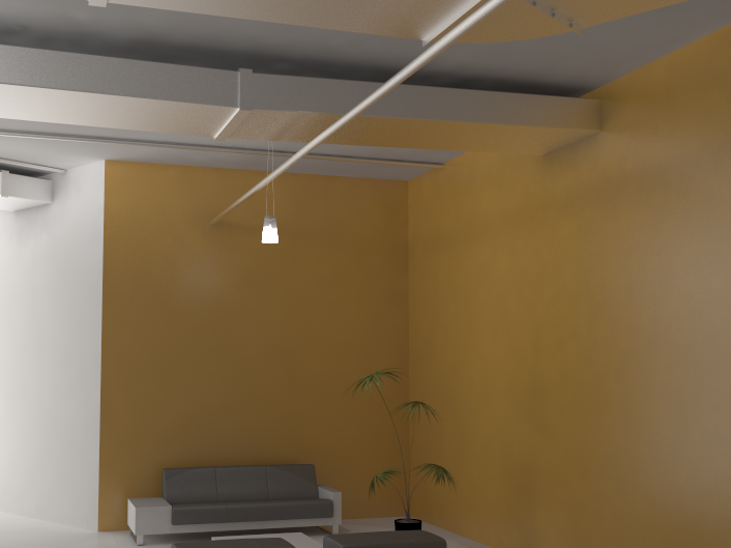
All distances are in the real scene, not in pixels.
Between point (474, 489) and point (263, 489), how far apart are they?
2534mm

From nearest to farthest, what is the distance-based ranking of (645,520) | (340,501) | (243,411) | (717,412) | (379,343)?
(717,412) < (645,520) < (340,501) < (243,411) < (379,343)

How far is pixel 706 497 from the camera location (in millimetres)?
7022

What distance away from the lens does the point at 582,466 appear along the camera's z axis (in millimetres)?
8530

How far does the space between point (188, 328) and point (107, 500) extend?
229 centimetres

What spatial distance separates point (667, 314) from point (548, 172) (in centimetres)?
229

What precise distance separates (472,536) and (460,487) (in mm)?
596

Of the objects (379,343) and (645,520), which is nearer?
(645,520)

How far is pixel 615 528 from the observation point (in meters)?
8.03

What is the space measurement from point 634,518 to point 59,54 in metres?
5.95

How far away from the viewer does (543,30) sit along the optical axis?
6.00 metres

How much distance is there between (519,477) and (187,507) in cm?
364

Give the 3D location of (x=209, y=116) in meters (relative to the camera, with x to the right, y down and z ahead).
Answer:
(-1.28, -1.29, 7.54)

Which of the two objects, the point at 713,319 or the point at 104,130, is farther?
the point at 104,130

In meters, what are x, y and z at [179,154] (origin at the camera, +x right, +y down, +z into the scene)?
(-2.23, -1.43, 10.95)

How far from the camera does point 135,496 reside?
429 inches

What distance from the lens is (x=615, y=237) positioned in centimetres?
822

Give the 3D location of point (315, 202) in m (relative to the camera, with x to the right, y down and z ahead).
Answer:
(-0.66, -0.94, 12.09)

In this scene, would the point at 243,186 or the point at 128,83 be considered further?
the point at 243,186

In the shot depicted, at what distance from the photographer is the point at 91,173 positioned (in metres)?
11.3

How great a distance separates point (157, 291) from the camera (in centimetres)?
1124

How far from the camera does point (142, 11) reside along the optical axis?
21.6 feet

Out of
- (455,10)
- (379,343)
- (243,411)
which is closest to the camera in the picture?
(455,10)
